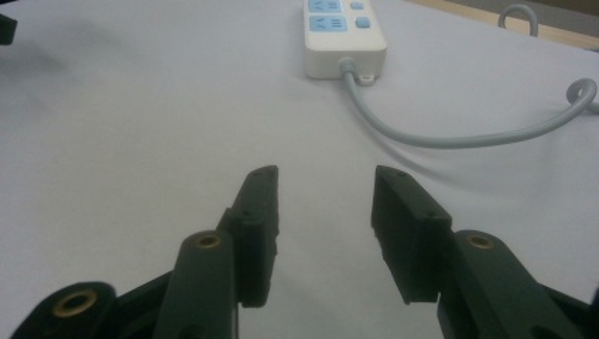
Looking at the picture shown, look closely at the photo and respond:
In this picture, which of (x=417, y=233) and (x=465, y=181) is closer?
(x=417, y=233)

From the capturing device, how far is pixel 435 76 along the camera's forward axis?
0.925ft

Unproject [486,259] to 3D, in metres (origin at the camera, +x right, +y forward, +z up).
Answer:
(0.039, 0.063, -0.019)

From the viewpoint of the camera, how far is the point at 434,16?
1.212ft

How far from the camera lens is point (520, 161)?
0.213 meters

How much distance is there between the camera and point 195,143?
226 mm

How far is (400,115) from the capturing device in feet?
0.806

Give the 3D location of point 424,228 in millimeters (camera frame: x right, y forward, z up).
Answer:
(29, 71, -14)

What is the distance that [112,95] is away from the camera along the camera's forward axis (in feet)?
0.869

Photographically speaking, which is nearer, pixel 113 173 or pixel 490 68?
pixel 113 173

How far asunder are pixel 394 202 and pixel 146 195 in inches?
6.54

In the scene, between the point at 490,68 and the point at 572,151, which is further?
the point at 490,68

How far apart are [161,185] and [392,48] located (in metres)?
0.257

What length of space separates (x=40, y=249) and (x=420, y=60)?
0.332 meters

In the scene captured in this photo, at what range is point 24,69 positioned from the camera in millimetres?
291

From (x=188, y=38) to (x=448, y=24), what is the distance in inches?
11.61

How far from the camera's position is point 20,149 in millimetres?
221
